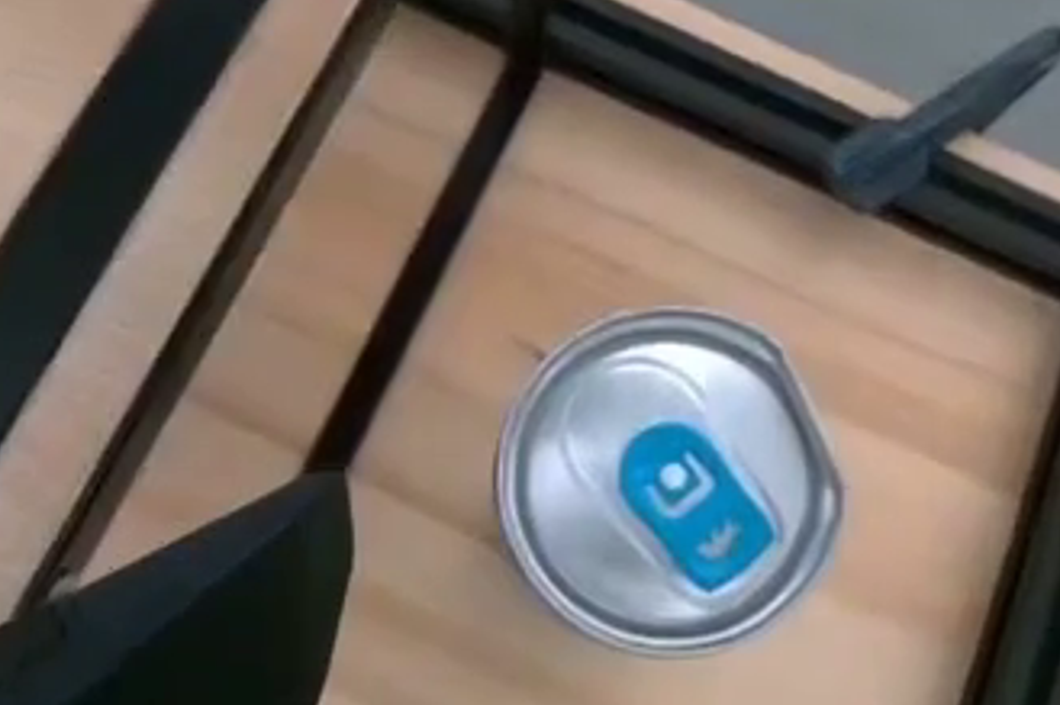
the blue-tabbed can measured width = 51 mm.
estimated depth of the blue-tabbed can = 156 mm.
